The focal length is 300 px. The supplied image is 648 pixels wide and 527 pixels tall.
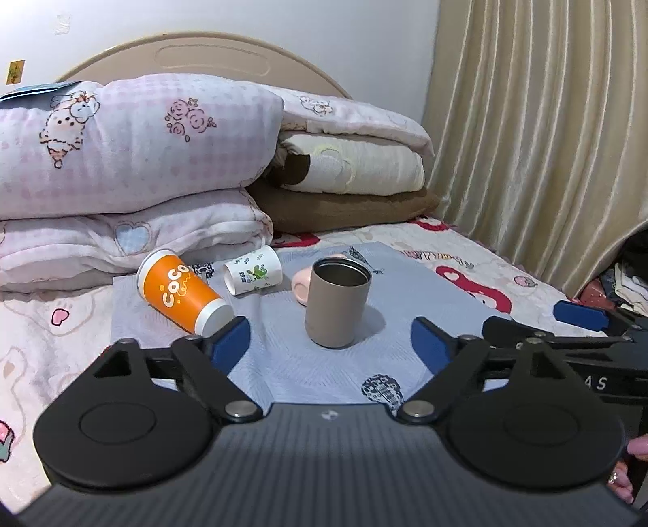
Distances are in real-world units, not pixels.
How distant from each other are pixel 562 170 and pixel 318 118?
886 mm

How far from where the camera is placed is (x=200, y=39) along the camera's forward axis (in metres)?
0.727

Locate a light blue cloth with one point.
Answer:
[425,284]

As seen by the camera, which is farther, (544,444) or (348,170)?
(348,170)

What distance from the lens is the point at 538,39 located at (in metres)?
0.751

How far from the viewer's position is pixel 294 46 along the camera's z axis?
95.4cm

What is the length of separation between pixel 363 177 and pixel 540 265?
0.761 meters

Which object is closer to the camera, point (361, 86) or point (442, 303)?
point (442, 303)

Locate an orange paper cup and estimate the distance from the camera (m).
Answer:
(182, 296), 0.340 m

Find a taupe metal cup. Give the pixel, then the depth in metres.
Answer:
[337, 302], 0.353 metres

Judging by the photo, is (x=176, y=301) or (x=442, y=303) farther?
(x=442, y=303)

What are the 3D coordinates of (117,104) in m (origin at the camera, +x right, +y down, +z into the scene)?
(-0.321, -0.223, 0.337)

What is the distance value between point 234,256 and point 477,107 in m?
1.241

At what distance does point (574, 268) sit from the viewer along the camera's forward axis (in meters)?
0.771

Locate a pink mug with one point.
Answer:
(301, 286)

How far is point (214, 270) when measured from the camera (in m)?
0.493

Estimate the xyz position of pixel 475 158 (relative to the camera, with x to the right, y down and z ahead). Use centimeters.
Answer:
(66.3, -41.2, 119.8)

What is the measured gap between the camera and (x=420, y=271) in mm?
637

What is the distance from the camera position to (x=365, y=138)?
2.574 ft

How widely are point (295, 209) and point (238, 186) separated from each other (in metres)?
0.182

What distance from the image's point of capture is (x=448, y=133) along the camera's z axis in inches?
50.83
